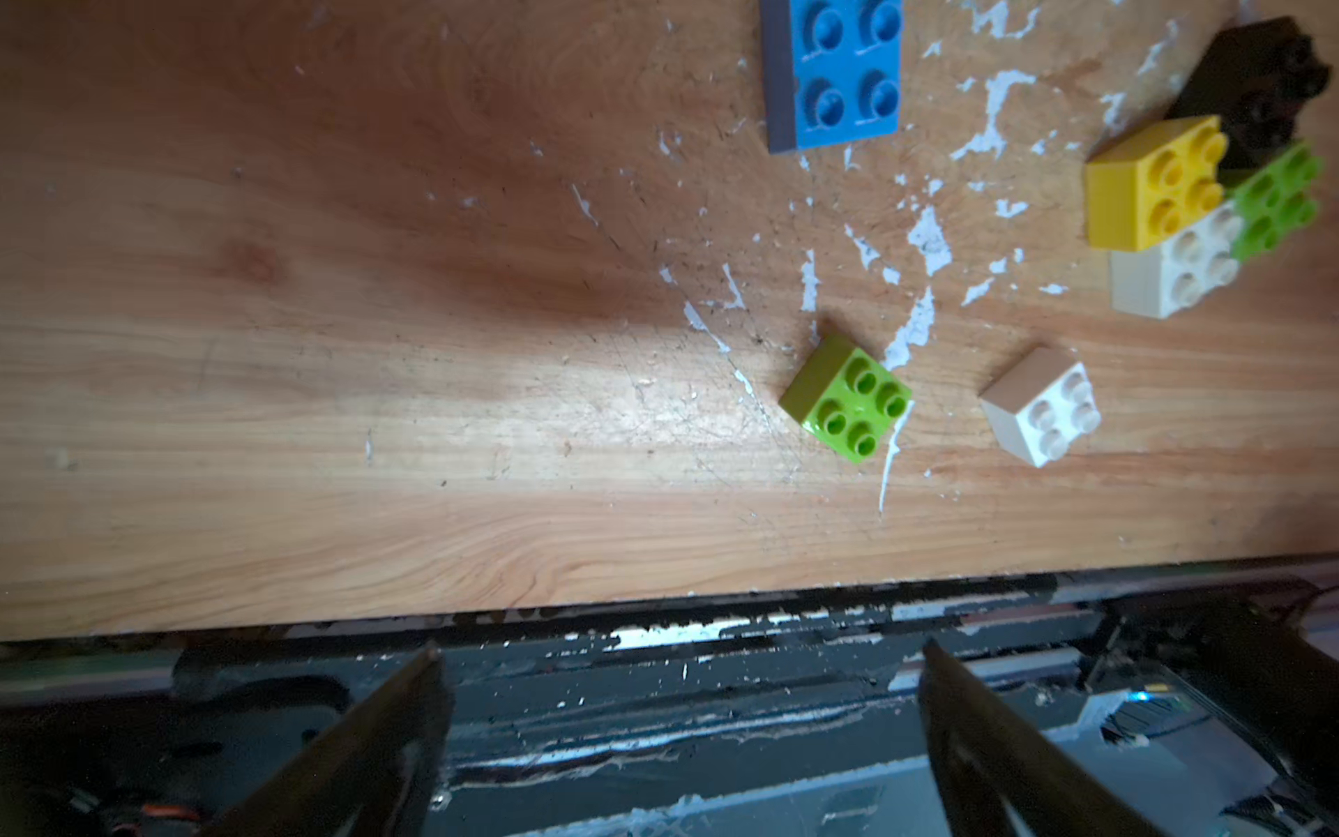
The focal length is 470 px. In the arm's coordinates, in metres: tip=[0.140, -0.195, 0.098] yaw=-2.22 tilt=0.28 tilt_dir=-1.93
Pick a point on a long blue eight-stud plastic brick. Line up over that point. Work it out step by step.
Long blue eight-stud plastic brick: at (830, 42)
Going straight down, the gripper lands at: (616, 462)
Offset right in the picture ~ 0.058 m
Offset up in the picture ~ 0.118 m
Picture right, in the arm's axes = (cos(yaw), sin(yaw)) = (cos(-2.22), sin(-2.22)) = (-0.605, -0.797)
Picture up, in the arm's axes = (-sin(yaw), cos(yaw)) = (0.797, -0.605)
Move = offset right * picture right + offset up * picture up = 0.058 * (-0.605, -0.797) + 0.118 * (0.797, -0.605) = (0.059, -0.118) m
New position = tip + move = (0.140, -0.195) + (0.059, -0.118) = (0.199, -0.313) m
Length of the move = sqrt(0.059**2 + (-0.118)**2) = 0.132 m
Lined up before the move (within 0.02 m)? 0.132 >= 0.02, so no
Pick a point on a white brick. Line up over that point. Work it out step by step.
White brick: at (1039, 405)
Going straight down, the gripper lands at: (616, 462)
Offset right in the picture ~ 0.165 m
Offset up in the picture ~ 0.012 m
Picture right, in the arm's axes = (cos(yaw), sin(yaw)) = (cos(-2.22), sin(-2.22)) = (-0.605, -0.797)
Picture up, in the arm's axes = (-sin(yaw), cos(yaw)) = (0.797, -0.605)
Move = offset right * picture right + offset up * picture up = 0.165 * (-0.605, -0.797) + 0.012 * (0.797, -0.605) = (-0.090, -0.139) m
New position = tip + move = (0.140, -0.195) + (-0.090, -0.139) = (0.050, -0.334) m
Length of the move = sqrt((-0.090)**2 + (-0.139)**2) = 0.166 m
Lined up before the move (within 0.02 m)? 0.166 >= 0.02, so no
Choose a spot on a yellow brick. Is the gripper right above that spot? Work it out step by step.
Yellow brick: at (1155, 187)
Going straight down, the gripper lands at: (616, 462)
Offset right in the picture ~ 0.185 m
Offset up in the picture ~ 0.087 m
Picture right, in the arm's axes = (cos(yaw), sin(yaw)) = (cos(-2.22), sin(-2.22)) = (-0.605, -0.797)
Picture up, in the arm's axes = (-sin(yaw), cos(yaw)) = (0.797, -0.605)
Move = offset right * picture right + offset up * picture up = 0.185 * (-0.605, -0.797) + 0.087 * (0.797, -0.605) = (-0.043, -0.200) m
New position = tip + move = (0.140, -0.195) + (-0.043, -0.200) = (0.097, -0.395) m
Length of the move = sqrt((-0.043)**2 + (-0.200)**2) = 0.205 m
Lined up (within 0.02 m)? 0.205 >= 0.02, so no
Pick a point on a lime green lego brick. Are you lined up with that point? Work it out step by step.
Lime green lego brick: at (844, 399)
Going straight down, the gripper lands at: (616, 462)
Offset right in the picture ~ 0.077 m
Offset up in the picture ~ 0.023 m
Picture right, in the arm's axes = (cos(yaw), sin(yaw)) = (cos(-2.22), sin(-2.22)) = (-0.605, -0.797)
Picture up, in the arm's axes = (-sin(yaw), cos(yaw)) = (0.797, -0.605)
Move = offset right * picture right + offset up * picture up = 0.077 * (-0.605, -0.797) + 0.023 * (0.797, -0.605) = (-0.028, -0.075) m
New position = tip + move = (0.140, -0.195) + (-0.028, -0.075) = (0.112, -0.270) m
Length of the move = sqrt((-0.028)**2 + (-0.075)**2) = 0.080 m
Lined up (within 0.02 m)? 0.080 >= 0.02, so no
